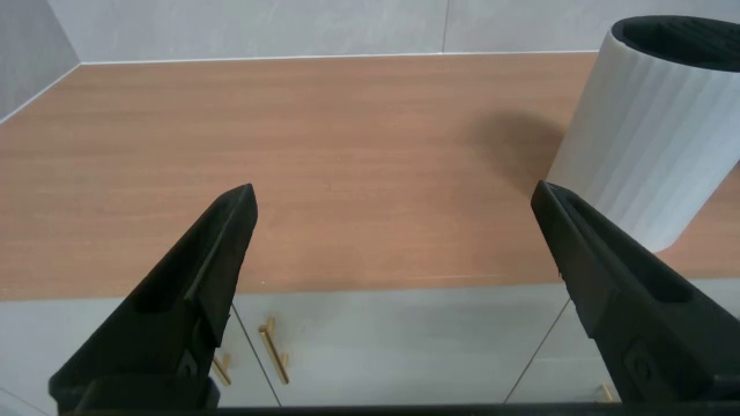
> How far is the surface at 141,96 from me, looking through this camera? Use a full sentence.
In camera coordinates, the surface at 141,96 has a depth of 27.0 in.
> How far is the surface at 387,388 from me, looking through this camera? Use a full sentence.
In camera coordinates, the surface at 387,388 has a depth of 25.1 in.
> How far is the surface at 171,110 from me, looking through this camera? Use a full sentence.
In camera coordinates, the surface at 171,110 has a depth of 25.4 in.
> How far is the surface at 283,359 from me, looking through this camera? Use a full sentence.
In camera coordinates, the surface at 283,359 has a depth of 20.2 in.
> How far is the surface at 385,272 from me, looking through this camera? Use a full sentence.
In camera coordinates, the surface at 385,272 has a depth of 15.5 in.
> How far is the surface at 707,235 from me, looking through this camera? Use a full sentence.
In camera coordinates, the surface at 707,235 has a depth of 16.9 in.
